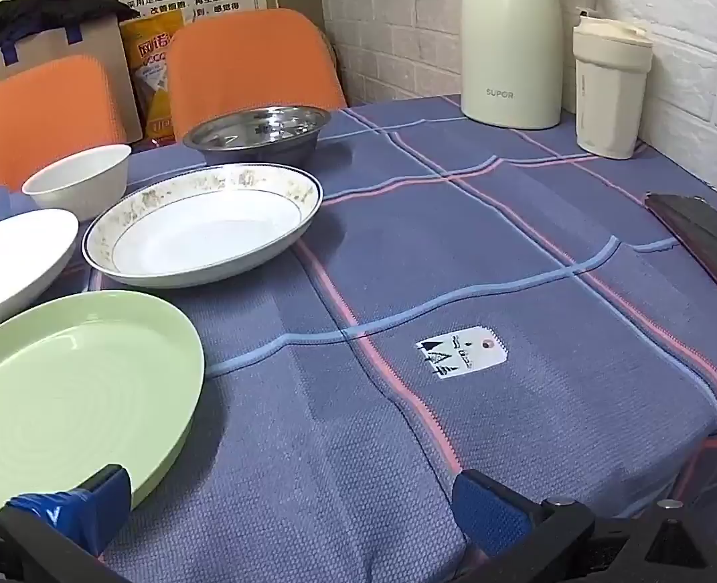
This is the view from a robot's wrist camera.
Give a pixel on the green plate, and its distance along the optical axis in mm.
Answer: (57, 398), 230 millimeters
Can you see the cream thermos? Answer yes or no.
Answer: Yes.
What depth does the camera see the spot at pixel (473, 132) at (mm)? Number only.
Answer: 548
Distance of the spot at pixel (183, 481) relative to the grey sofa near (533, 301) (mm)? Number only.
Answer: Can't see any grey sofa.
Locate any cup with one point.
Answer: (610, 90)
